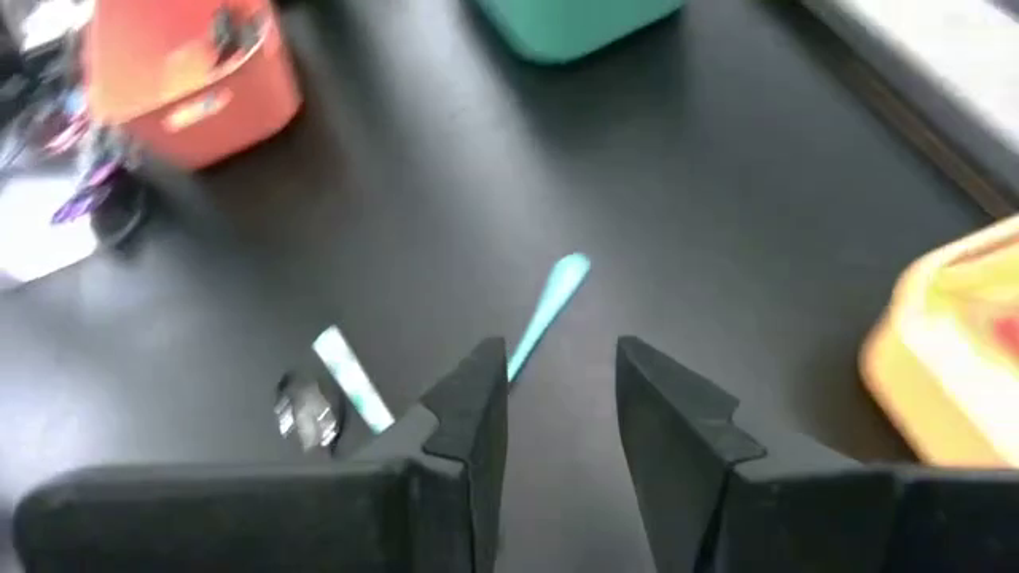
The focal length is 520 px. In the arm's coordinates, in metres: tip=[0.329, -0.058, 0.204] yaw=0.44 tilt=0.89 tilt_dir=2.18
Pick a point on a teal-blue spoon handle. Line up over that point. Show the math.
Teal-blue spoon handle: at (545, 311)
Spot straight below the gripper: (602, 496)
Offset right in the picture: about -0.027 m
Offset up in the picture: about 0.111 m
Picture right, in the arm's axes = (cos(yaw), sin(yaw)) = (cos(0.44), sin(0.44)) = (0.905, 0.426)
Picture up, in the arm's axes = (-sin(yaw), cos(yaw)) = (-0.426, 0.905)
Move = offset right * picture right + offset up * picture up = -0.027 * (0.905, 0.426) + 0.111 * (-0.426, 0.905) = (-0.072, 0.089) m
Target = tip + move = (0.329, -0.058) + (-0.072, 0.089) = (0.257, 0.031) m
Distance to move = sqrt((-0.072)^2 + 0.089^2) = 0.114 m
Lined up before moving (within 0.02 m)? 0.114 >= 0.02, so no
